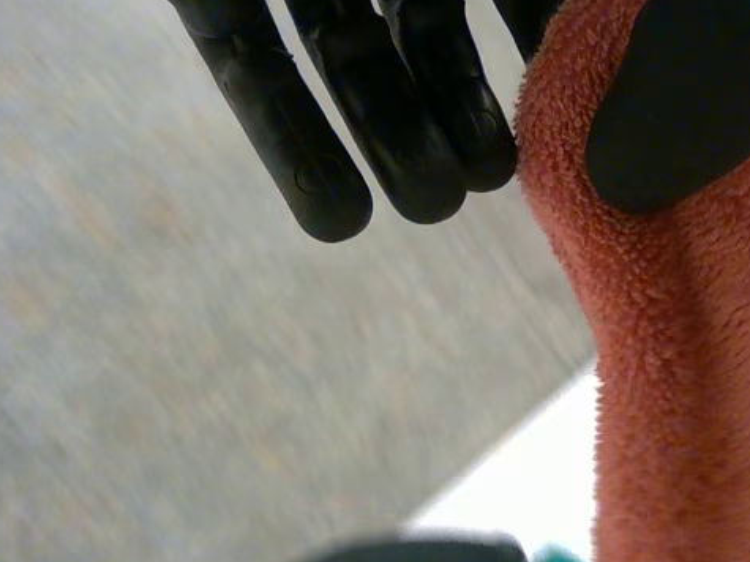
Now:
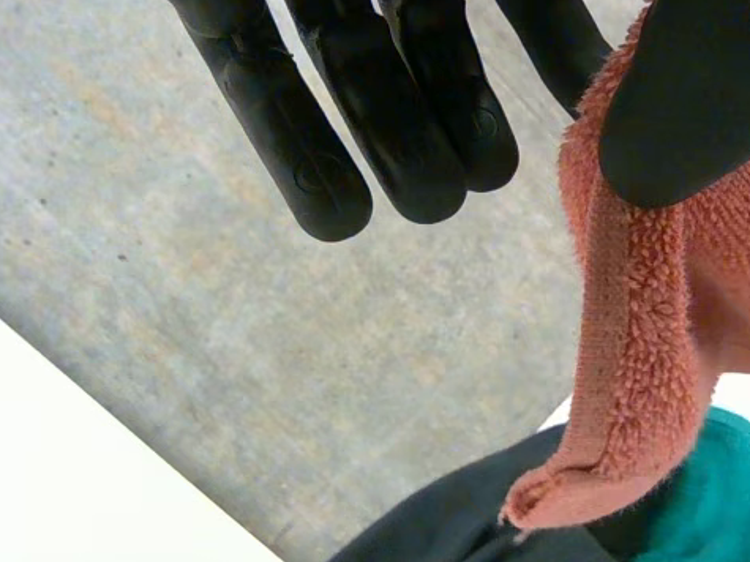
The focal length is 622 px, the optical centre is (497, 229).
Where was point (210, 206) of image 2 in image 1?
[47, 238]
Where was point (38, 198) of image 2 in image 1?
out of view
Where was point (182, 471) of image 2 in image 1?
out of view
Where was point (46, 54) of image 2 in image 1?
out of view
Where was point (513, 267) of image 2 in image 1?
[391, 351]
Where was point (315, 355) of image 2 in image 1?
[142, 426]
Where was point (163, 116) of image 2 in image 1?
[8, 129]
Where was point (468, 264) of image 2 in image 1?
[340, 341]
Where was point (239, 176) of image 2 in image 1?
[88, 209]
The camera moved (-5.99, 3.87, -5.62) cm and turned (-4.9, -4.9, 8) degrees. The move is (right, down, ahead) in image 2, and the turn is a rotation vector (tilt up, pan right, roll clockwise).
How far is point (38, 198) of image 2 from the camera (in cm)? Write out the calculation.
Same point in image 1: out of view, so can't triangulate
Depth by eye ≈ 63.4 cm
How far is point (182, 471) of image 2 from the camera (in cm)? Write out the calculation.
Same point in image 1: out of view, so can't triangulate
Depth by eye ≈ 66.7 cm
